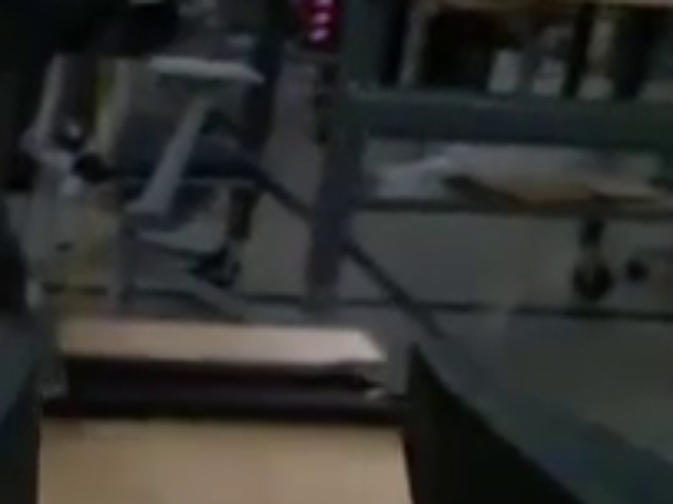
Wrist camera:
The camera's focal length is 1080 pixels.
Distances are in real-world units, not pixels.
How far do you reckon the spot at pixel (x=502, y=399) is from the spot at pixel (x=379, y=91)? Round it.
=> The distance is about 237 centimeters.
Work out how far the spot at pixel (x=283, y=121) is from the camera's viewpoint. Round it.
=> I'd estimate 308 centimeters.
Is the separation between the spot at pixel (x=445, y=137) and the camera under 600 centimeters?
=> yes
